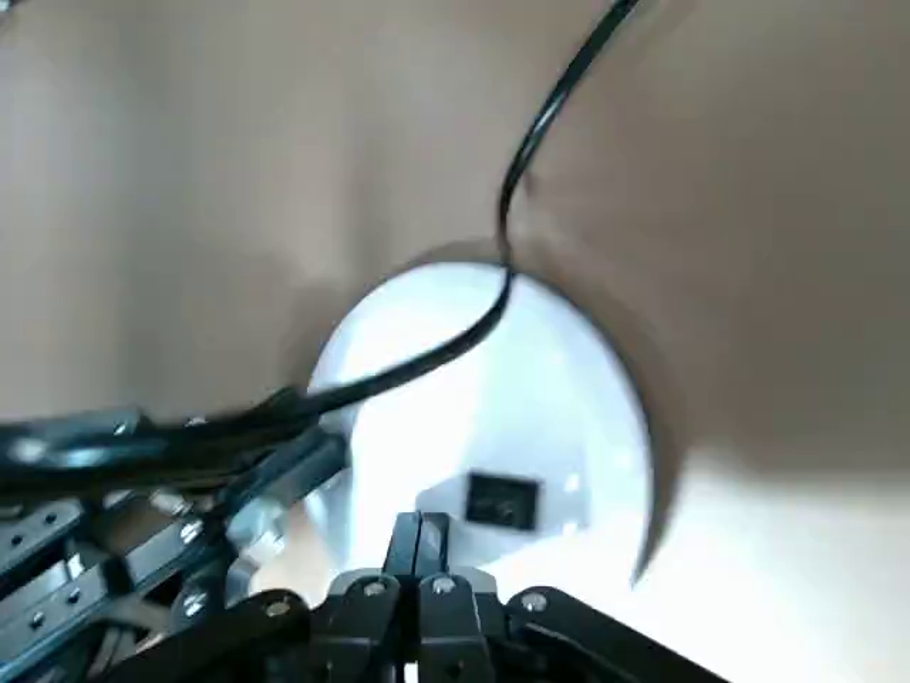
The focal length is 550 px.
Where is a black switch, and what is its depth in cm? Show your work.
Location: (502, 501)
Endpoints: (467, 497), (536, 506)
Apparent size = sqrt((536 - 467)^2 + (506 - 497)^2) = 70 px
Physical size: about 2.3 cm
Depth = focal length * physical size / apparent size = 550 * 2.3 / 70 = 18.1 cm
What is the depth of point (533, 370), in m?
0.177
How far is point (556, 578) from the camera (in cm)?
17.2
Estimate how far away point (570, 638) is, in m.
0.092
